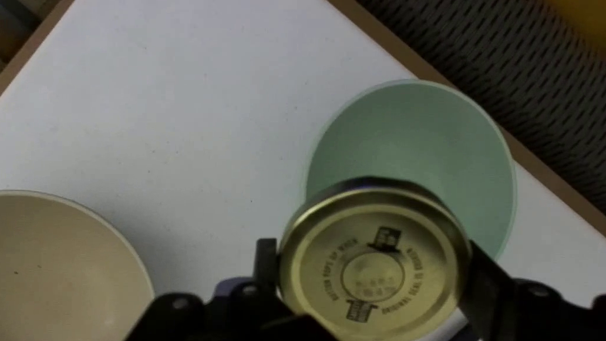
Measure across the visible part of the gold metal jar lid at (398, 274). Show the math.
Actual size: about 6.6 cm
Opposite edges: (298, 210), (453, 310)
Size in the image = sqrt((453 - 298)^2 + (310 - 210)^2) = 184 px
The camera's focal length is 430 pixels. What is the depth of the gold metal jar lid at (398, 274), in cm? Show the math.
Distance from the camera = focal length * actual size / size in the image = 430 * 6.6 / 184 = 15.4 cm
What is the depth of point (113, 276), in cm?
30.1
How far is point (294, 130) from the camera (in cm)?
33.6
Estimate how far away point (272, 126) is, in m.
0.33
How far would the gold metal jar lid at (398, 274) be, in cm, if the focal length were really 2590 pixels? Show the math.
Distance from the camera = focal length * actual size / size in the image = 2590 * 6.6 / 184 = 92.9 cm
